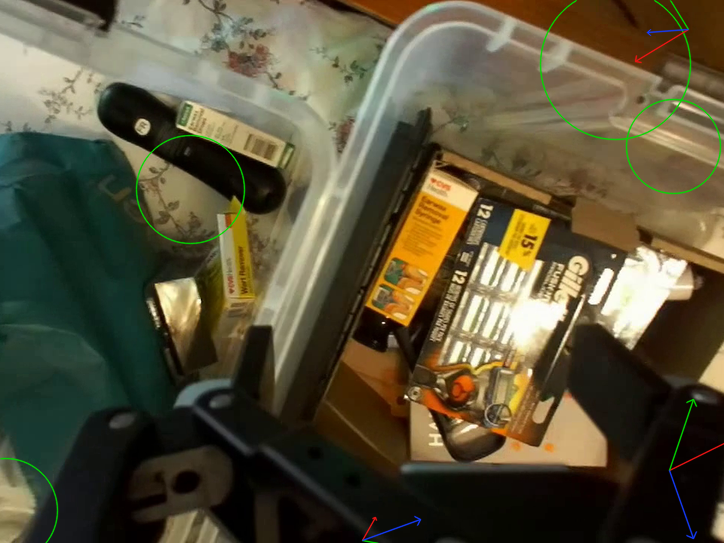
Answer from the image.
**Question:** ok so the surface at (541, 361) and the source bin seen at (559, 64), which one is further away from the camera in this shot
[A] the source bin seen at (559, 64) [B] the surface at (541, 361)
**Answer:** B

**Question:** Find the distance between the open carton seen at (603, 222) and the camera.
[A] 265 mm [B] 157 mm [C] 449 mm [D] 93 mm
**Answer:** C

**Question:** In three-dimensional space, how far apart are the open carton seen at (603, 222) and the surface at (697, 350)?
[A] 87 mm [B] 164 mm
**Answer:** B

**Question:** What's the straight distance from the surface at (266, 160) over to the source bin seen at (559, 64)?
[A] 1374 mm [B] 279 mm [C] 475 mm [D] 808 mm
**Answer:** B

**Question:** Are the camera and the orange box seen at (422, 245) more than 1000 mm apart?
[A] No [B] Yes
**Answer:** A

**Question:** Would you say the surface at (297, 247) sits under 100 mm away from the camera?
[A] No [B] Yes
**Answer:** A

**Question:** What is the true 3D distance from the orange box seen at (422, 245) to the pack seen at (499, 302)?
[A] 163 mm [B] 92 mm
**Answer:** B

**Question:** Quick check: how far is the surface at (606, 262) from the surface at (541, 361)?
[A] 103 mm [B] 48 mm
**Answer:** A

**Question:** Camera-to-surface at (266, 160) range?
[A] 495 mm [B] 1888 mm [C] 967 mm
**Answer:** A

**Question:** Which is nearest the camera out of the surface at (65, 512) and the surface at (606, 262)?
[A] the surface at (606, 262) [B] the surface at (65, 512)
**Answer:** B

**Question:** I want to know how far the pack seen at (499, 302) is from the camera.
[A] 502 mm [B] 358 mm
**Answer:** A

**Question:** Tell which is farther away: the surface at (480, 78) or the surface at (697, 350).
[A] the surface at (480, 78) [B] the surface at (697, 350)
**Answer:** B

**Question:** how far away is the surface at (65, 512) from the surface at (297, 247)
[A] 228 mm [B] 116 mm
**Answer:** A

